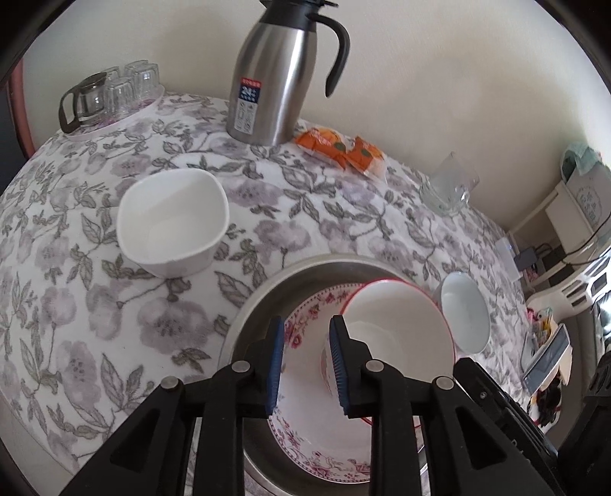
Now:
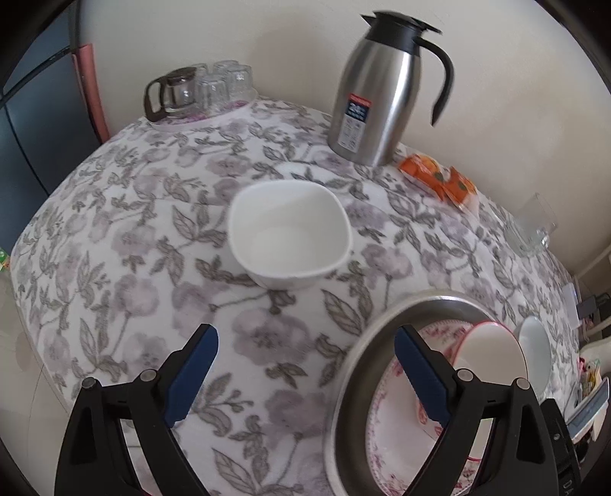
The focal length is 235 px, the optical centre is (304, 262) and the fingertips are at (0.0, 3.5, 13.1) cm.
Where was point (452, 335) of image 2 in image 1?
[343, 298]
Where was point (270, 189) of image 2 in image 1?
[155, 181]
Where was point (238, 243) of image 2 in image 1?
[126, 238]
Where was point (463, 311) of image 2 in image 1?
[362, 274]
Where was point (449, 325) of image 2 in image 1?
[345, 289]
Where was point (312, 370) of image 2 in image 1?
[214, 352]
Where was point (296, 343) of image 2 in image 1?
[195, 328]
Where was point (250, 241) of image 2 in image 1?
[145, 236]
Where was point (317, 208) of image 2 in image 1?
[200, 193]
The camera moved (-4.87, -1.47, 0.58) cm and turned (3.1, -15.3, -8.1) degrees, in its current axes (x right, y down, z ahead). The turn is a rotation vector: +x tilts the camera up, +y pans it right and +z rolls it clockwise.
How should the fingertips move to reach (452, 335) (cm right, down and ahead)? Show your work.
In image 1: (343, 298)
Lens distortion: too large to triangulate
Estimated depth ≈ 15.9 cm
Right of the camera ≈ 12.2 cm
Down from the camera ≈ 6.0 cm
From the fingertips = (right, down, depth) − fingertips = (12.2, 6.0, 15.9) − (0.0, 3.5, 13.1) = (12.2, 2.5, 2.8) cm
Would closing now pinch that exact spot? no
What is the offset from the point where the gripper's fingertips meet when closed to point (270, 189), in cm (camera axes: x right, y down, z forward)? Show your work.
In image 1: (155, 181)
Lens distortion: too large to triangulate
Estimated depth ≈ 23.1 cm
Right of the camera ≈ -3.5 cm
Down from the camera ≈ -7.5 cm
From the fingertips = (right, down, depth) − fingertips = (-3.5, -7.5, 23.1) − (0.0, 3.5, 13.1) = (-3.5, -11.0, 10.0) cm
Would closing now pinch that exact spot? no
